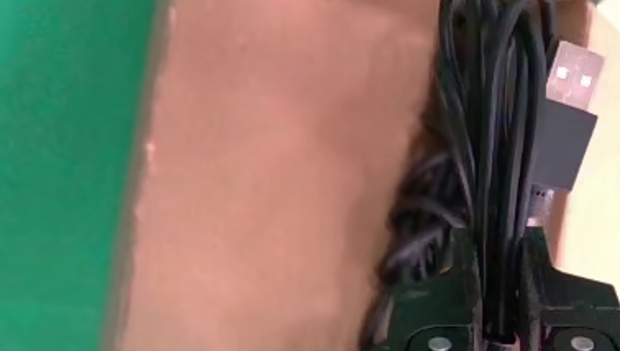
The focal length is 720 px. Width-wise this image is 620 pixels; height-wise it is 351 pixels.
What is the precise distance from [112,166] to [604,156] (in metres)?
0.260

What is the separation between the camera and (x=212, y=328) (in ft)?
0.993

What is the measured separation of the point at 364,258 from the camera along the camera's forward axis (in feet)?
1.095

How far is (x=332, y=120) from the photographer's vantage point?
0.329 meters

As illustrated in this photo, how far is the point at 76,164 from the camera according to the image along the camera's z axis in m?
0.287

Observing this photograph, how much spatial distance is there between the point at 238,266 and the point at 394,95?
108 mm

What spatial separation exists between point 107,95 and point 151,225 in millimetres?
51

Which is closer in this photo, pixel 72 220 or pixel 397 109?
pixel 72 220

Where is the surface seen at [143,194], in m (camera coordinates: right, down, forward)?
(-0.062, 0.008, 0.291)

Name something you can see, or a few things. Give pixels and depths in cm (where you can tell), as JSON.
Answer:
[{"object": "USB plug", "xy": [566, 109]}, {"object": "box", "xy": [250, 174], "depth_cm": 31.2}]

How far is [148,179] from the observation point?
0.963 ft

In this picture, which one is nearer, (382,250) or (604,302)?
(604,302)

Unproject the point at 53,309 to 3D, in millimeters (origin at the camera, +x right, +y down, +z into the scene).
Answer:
(-92, 50, 281)

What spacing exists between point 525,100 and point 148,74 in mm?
181

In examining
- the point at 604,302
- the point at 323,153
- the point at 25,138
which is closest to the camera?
the point at 604,302

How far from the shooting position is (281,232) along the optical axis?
0.317 meters

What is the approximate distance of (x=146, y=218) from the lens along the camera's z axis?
293 mm

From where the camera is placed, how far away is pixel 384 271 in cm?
33.5
